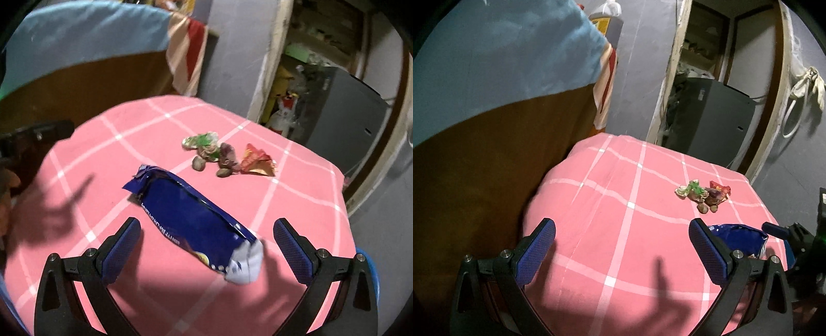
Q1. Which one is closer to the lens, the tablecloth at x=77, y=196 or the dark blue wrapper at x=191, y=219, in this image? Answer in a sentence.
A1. Of the tablecloth at x=77, y=196 and the dark blue wrapper at x=191, y=219, the lower depth value goes to the dark blue wrapper.

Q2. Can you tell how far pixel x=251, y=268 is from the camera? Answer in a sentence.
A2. In camera coordinates, pixel x=251, y=268 has a depth of 3.6 inches.

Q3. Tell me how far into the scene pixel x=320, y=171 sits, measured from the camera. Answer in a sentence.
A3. In this image, the depth of pixel x=320, y=171 is roughly 9.1 inches.

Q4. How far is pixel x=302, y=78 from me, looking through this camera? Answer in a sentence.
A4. Measured from the camera, pixel x=302, y=78 is 42.7 inches away.

